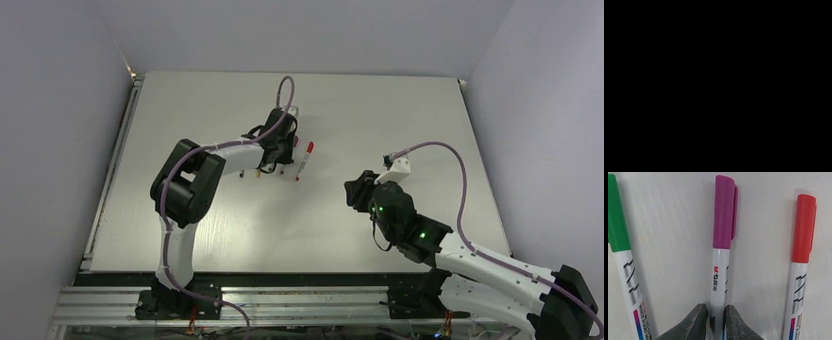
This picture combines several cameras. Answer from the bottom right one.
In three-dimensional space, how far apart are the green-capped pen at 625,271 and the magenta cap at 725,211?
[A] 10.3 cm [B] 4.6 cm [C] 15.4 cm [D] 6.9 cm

D

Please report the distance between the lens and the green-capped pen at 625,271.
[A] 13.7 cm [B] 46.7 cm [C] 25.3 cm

A

